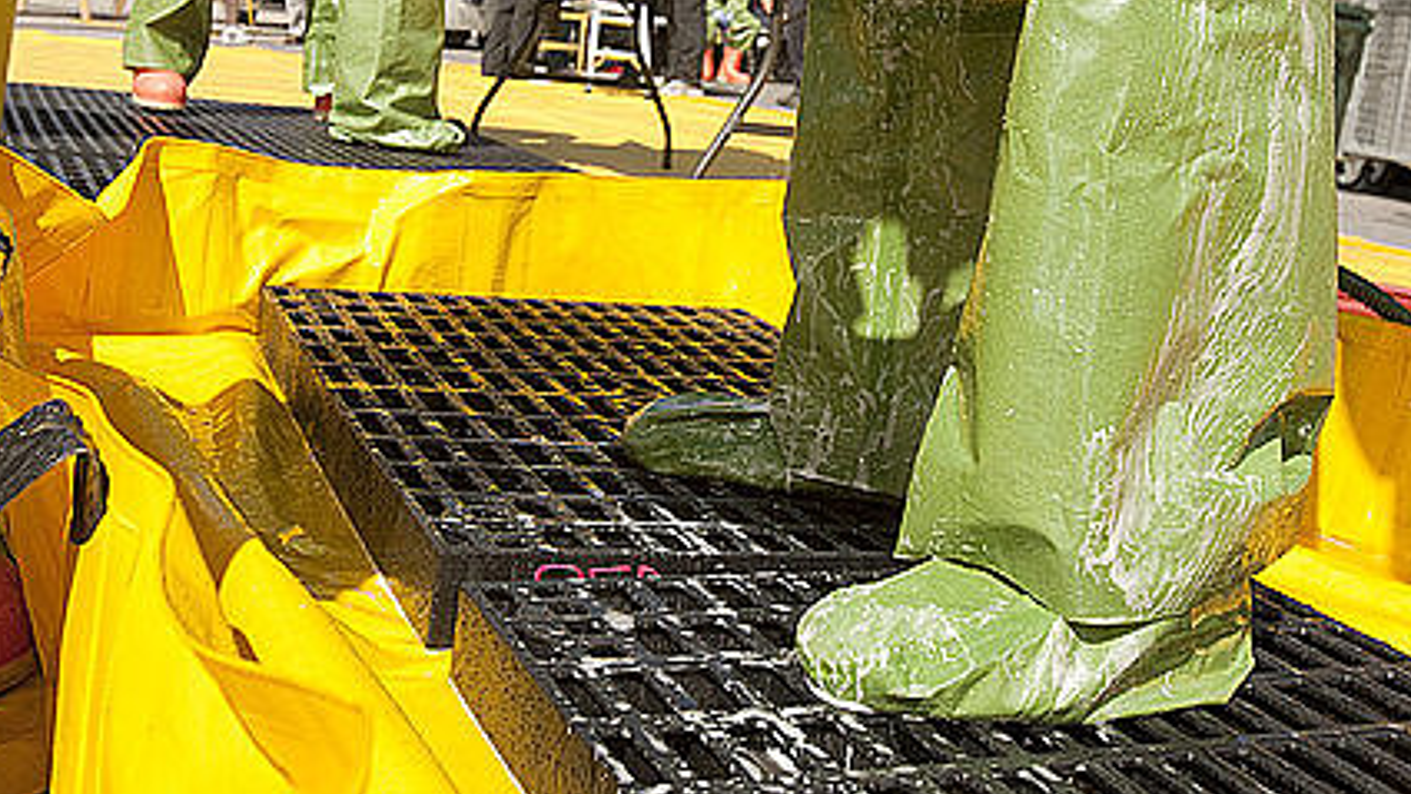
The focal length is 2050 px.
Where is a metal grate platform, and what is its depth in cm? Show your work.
Position in the image: (536, 443)
Edge pixels: (283, 383), (894, 523)
Size in pixels = √((894 - 283)² + (523 - 383)²) = 627 px
Physical size ≈ 52.7 cm
Distance = focal length × physical size / size in pixels = 2050 × 52.7 / 627 = 172.3 cm
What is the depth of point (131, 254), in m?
1.99
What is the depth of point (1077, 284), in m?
1.41
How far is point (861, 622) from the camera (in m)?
1.43
